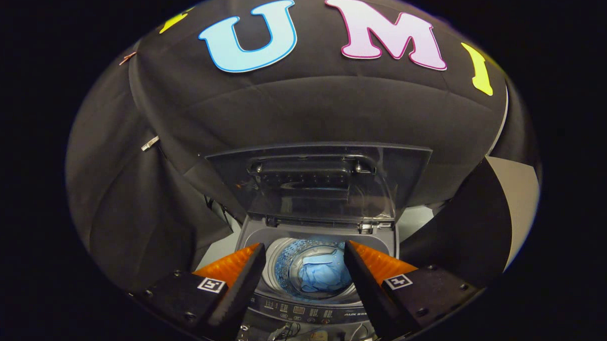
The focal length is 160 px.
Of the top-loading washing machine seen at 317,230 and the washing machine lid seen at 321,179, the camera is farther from the top-loading washing machine.
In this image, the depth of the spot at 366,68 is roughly 13.3in.
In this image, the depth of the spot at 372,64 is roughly 12.8in.
